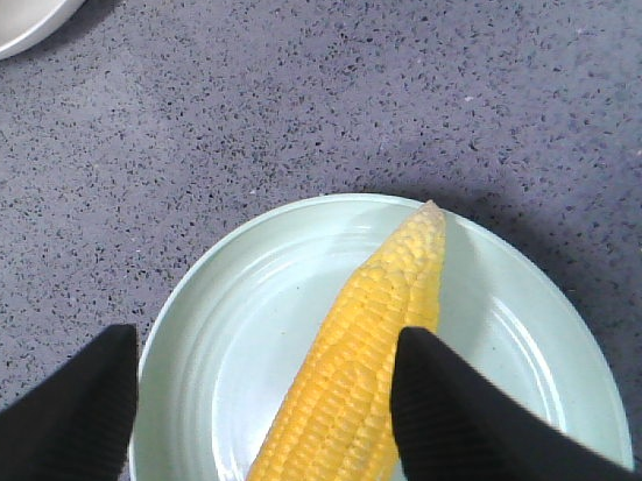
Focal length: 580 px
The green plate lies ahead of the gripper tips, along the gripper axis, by 12.6 cm.
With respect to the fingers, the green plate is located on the left.
